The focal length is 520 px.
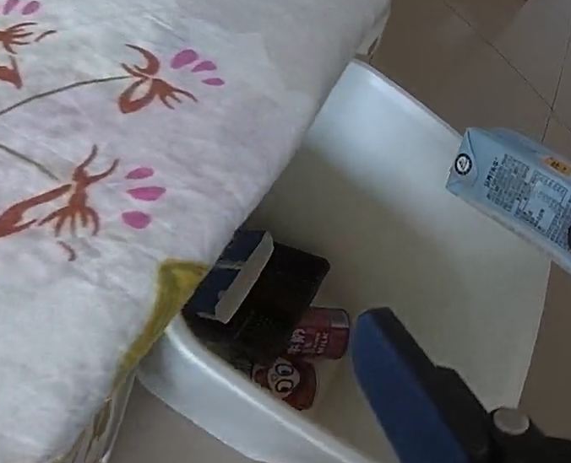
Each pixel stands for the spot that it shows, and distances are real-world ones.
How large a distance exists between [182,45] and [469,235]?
274 mm

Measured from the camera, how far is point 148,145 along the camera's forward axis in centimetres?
19.3

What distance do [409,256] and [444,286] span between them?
41 millimetres

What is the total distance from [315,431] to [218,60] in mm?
175

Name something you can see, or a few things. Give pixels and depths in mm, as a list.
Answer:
- blue carton (234,283): 435 mm
- white bin (385,147): 375 mm

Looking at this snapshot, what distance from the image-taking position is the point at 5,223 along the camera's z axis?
158mm

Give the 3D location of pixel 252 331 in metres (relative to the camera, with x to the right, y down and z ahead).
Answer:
(-0.026, 0.085, 0.442)

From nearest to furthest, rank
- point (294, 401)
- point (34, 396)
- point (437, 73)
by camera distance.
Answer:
point (34, 396) < point (294, 401) < point (437, 73)

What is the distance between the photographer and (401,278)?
46.5cm

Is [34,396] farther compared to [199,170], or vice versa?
[199,170]

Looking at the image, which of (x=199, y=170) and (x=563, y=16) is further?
(x=563, y=16)

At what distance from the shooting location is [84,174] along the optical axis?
0.177 m

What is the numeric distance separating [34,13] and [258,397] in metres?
0.201

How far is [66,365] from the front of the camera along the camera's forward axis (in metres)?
0.149

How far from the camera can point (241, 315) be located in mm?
440

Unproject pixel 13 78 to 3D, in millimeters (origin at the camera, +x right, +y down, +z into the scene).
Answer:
(-108, -62, 182)

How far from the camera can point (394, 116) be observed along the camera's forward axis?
0.352 meters

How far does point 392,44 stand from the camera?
0.787 metres
